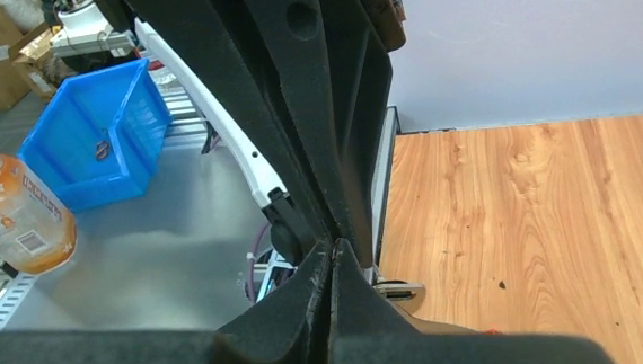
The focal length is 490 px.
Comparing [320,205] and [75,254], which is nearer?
[320,205]

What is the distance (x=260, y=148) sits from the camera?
0.485ft

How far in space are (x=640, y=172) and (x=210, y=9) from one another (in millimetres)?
564

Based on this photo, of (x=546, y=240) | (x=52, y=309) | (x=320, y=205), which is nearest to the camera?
(x=320, y=205)

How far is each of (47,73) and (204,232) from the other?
2660 mm

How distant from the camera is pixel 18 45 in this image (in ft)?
10.08

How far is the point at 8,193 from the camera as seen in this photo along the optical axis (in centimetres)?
60.0

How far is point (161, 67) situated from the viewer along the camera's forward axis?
3.047ft

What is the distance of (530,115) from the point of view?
2.282 ft

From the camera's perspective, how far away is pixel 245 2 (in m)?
0.13

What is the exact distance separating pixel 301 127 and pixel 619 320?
1.362 ft

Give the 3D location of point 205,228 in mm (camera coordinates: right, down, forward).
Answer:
(-153, 62, 658)

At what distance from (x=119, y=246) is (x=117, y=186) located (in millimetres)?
95

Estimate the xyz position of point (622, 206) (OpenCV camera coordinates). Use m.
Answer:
(0.326, 0.027, 0.503)

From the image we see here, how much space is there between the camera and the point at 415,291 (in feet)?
1.64

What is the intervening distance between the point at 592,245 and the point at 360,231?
42.3 centimetres

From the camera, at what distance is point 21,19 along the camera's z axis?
119.18 inches

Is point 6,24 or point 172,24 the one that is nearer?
point 172,24

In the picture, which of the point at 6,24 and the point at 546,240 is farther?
the point at 6,24

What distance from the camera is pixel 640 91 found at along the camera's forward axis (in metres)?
0.64

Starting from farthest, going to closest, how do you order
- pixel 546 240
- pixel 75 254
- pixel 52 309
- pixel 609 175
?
pixel 75 254, pixel 52 309, pixel 609 175, pixel 546 240

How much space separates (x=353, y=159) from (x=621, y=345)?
38.0 cm

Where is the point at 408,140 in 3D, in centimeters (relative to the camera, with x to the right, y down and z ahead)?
(12.5, -5.9, 68.3)
